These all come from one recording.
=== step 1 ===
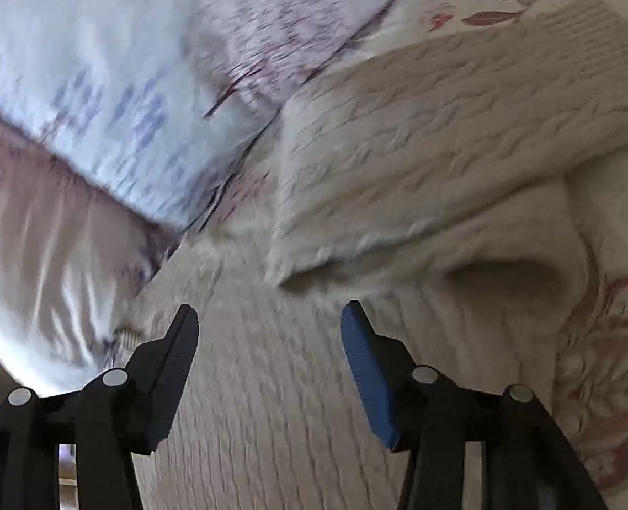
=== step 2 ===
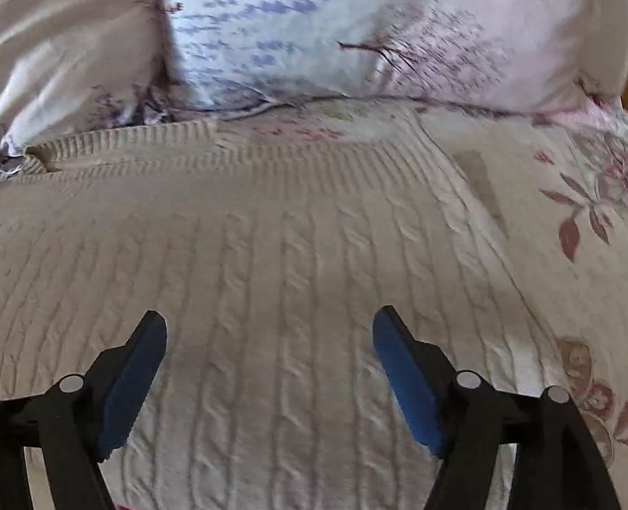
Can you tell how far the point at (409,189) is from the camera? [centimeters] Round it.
18 cm

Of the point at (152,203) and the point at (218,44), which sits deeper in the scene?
The point at (218,44)

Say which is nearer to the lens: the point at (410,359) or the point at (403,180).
The point at (410,359)

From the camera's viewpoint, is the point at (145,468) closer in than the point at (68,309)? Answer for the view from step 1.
Yes

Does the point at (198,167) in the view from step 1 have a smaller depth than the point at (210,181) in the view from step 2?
No

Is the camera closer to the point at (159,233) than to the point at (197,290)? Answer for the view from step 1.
No

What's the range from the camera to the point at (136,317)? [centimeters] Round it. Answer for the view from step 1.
34 cm

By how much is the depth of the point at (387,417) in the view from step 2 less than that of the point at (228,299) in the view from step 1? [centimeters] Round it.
12 cm

